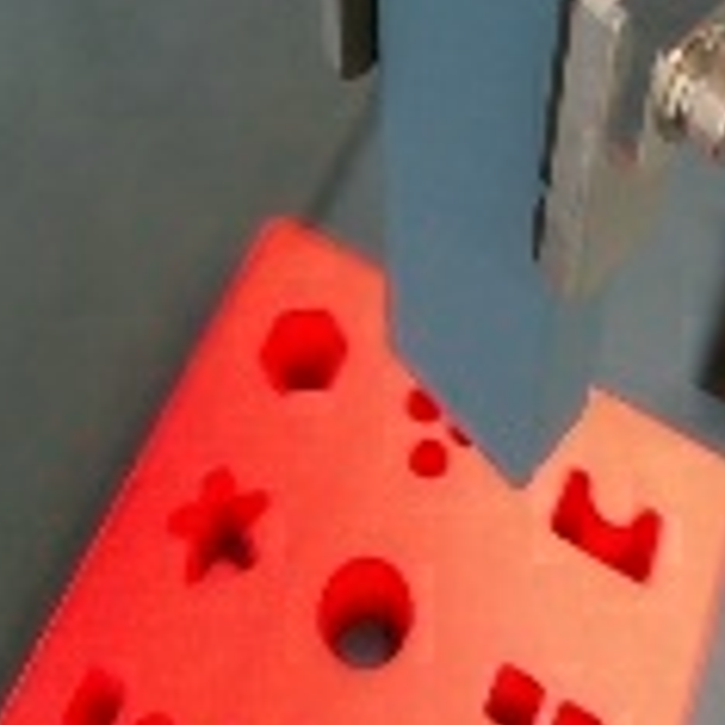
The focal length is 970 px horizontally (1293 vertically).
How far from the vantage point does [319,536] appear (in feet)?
1.29

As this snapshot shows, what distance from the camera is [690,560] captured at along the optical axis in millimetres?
385

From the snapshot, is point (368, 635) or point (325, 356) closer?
point (368, 635)

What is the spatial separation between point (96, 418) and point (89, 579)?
0.06 m

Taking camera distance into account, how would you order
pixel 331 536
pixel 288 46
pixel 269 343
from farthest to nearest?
pixel 288 46 > pixel 269 343 > pixel 331 536

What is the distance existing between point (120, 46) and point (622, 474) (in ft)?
0.87

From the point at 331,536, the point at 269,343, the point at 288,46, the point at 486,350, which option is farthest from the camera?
the point at 288,46

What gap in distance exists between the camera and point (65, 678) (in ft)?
1.23

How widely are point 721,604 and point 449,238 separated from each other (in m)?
0.32

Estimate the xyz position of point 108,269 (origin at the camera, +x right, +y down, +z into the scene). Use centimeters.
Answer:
(-11.3, -3.1, 44.0)

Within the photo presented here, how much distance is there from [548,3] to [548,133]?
16 mm

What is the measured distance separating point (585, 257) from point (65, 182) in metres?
0.34

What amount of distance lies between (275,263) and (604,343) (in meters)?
0.17

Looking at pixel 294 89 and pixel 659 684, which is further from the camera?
pixel 294 89

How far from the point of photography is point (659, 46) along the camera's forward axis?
10.8 cm

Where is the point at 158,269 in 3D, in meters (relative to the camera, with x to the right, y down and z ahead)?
(-0.094, -0.032, 0.455)

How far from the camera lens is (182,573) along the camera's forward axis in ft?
1.28

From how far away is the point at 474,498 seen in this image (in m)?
0.40

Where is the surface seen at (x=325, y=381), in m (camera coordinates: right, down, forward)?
(-0.017, 0.006, 0.459)

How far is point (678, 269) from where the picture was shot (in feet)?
1.65

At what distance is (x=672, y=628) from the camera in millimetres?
374

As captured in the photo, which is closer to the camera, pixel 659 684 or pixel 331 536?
pixel 659 684

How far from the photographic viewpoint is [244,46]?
19.31 inches
